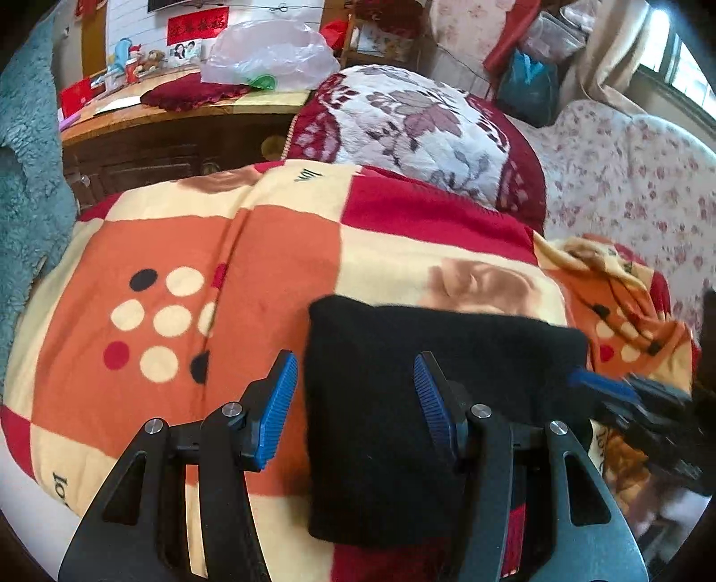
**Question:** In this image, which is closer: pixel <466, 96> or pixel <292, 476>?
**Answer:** pixel <292, 476>

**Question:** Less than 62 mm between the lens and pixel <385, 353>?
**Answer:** no

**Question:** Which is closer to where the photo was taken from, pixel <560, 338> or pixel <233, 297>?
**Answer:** pixel <560, 338>

